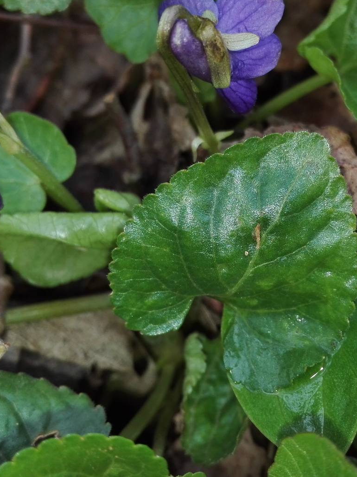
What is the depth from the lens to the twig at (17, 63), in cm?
20.6
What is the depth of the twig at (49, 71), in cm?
20.6
